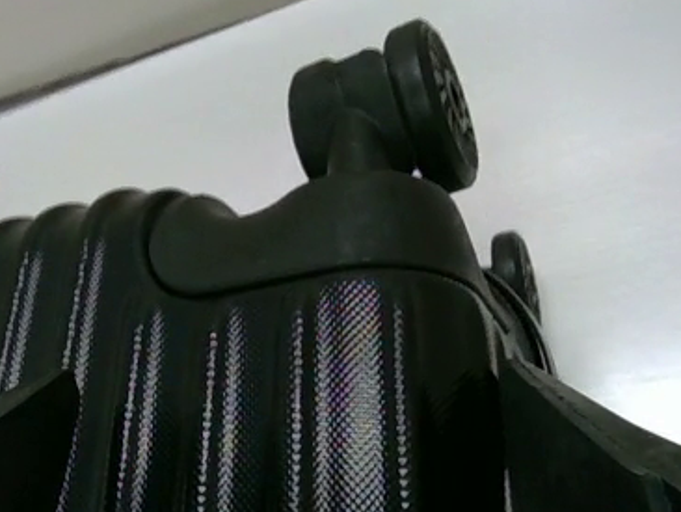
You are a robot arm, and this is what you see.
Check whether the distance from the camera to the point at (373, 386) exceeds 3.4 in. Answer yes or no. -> Yes
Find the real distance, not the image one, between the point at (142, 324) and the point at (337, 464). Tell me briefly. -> Measured in 3D, the distance from the point at (142, 324) to the point at (337, 464) is 54 mm.
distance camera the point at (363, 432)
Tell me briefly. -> From the lens, the point at (363, 432) is about 125 mm away.
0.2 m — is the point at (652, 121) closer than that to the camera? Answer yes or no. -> No
